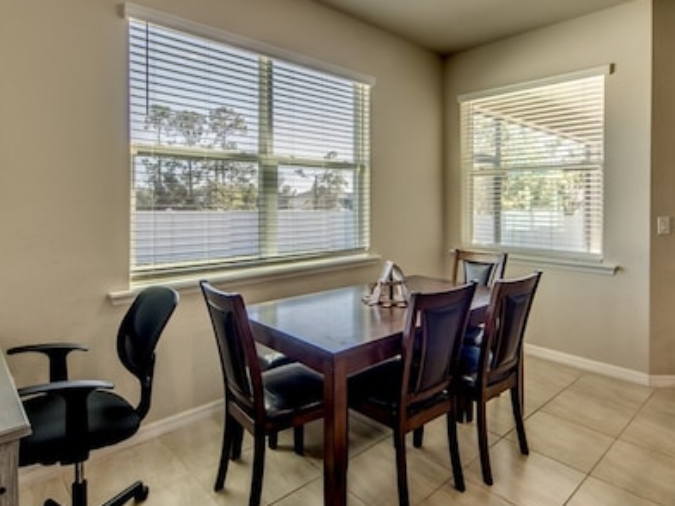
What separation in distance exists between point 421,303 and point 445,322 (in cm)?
18

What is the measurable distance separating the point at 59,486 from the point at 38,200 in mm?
1315

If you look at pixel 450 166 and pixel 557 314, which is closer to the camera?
pixel 557 314

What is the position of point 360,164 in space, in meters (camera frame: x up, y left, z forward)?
(0.72, -0.21, 3.52)

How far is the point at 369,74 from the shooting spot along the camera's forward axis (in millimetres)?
3467

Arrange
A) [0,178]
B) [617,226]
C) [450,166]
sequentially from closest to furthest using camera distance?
[0,178] → [617,226] → [450,166]

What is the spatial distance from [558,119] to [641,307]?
1.55 meters

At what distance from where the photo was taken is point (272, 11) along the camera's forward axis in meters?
2.86

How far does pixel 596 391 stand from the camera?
298cm

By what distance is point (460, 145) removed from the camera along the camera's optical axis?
405cm

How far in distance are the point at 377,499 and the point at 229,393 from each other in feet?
2.63

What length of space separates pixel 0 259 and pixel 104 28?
1205mm

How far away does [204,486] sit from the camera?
218cm

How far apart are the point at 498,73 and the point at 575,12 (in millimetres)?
767

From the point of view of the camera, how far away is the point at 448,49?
3.92 m

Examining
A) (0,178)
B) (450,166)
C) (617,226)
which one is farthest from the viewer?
(450,166)

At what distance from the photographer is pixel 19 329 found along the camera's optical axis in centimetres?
218

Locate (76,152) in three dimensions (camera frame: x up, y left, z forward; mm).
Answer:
(501, 1249, 2250)

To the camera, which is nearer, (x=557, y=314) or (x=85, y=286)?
(x=85, y=286)

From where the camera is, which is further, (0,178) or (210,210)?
(210,210)

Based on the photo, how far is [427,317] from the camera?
1.79m

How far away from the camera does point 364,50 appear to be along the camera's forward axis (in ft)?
11.2

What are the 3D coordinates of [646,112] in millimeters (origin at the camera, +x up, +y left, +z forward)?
(984, -2170, 2855)
